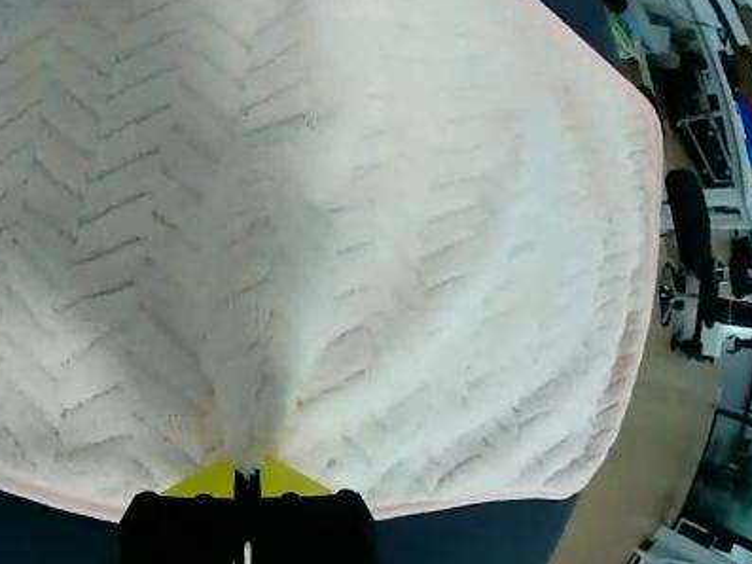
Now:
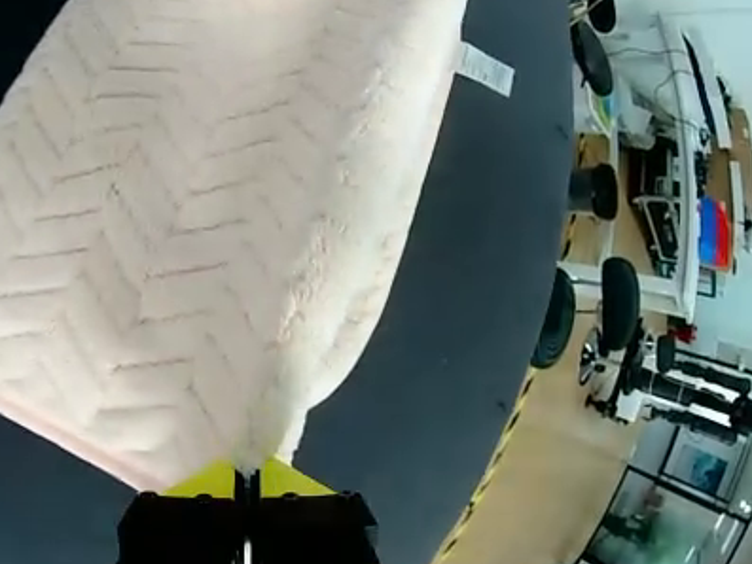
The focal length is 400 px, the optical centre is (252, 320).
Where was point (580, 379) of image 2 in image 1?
[662, 321]
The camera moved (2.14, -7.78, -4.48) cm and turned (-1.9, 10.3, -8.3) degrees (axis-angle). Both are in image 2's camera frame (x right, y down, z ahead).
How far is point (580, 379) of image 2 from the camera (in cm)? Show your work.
Same point in image 1: (662, 321)
Lens distortion: too large to triangulate
Estimated depth ≈ 164.9 cm
